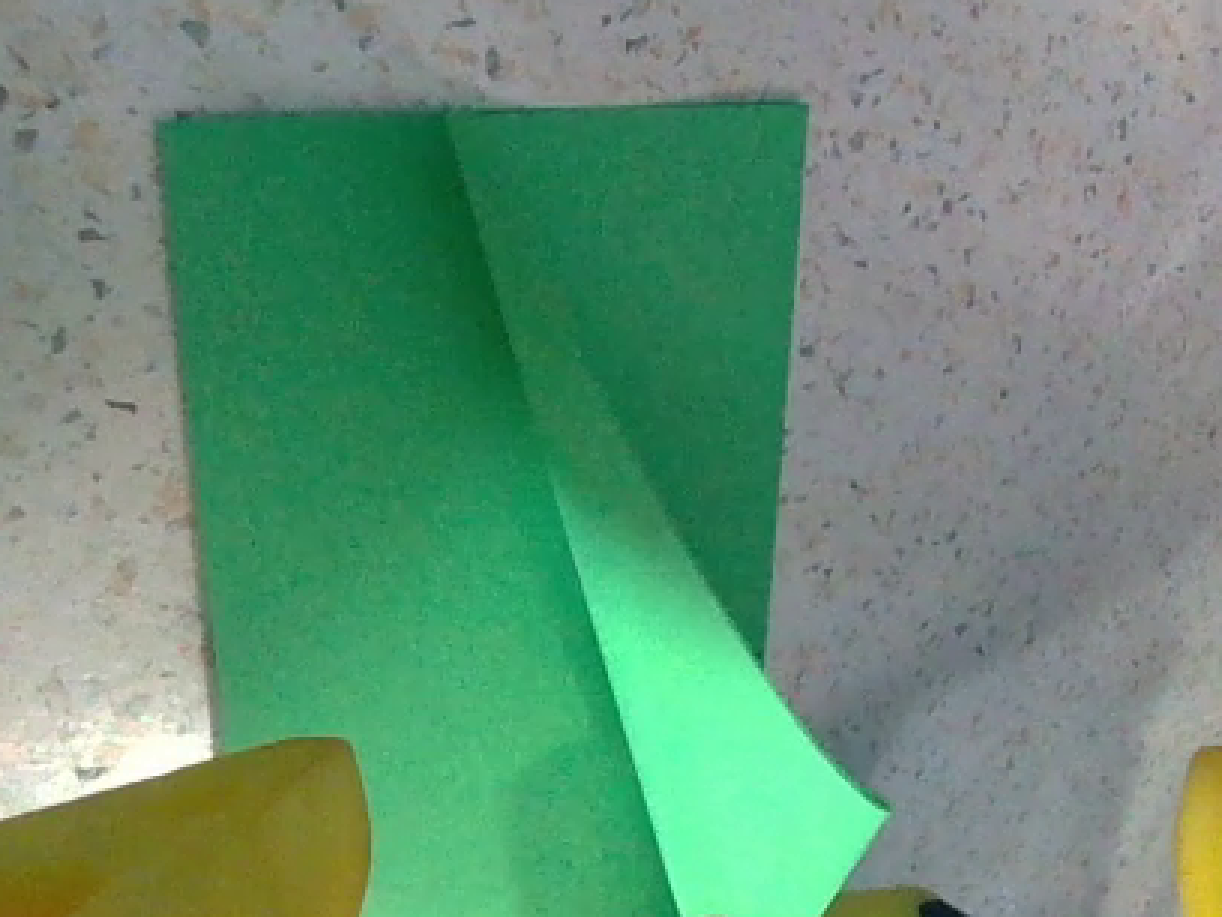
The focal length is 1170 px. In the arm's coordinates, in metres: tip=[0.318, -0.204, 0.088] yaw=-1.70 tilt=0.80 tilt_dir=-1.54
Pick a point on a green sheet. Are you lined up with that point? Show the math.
Green sheet: pixel (489, 337)
Where the gripper would land if lowered vertically: (336, 504)
Error right in the picture ≈ 0.023 m
Error up in the picture ≈ 0.017 m
Picture right, in the arm's axes = (cos(yaw), sin(yaw)) = (cos(-1.70), sin(-1.70)) = (-0.129, -0.992)
Picture up, in the arm's axes = (-sin(yaw), cos(yaw)) = (0.992, -0.129)
Move = error right · picture right + error up · picture up = 0.023 · (-0.129, -0.992) + 0.017 · (0.992, -0.129) = (0.014, -0.025) m
New position = tip + move = (0.318, -0.204) + (0.014, -0.025) = (0.332, -0.229) m
Length of the move = √(0.014² + (-0.025)²) = 0.029 m
Lined up (within 0.02 m)? 0.029 ≥ 0.02, so no
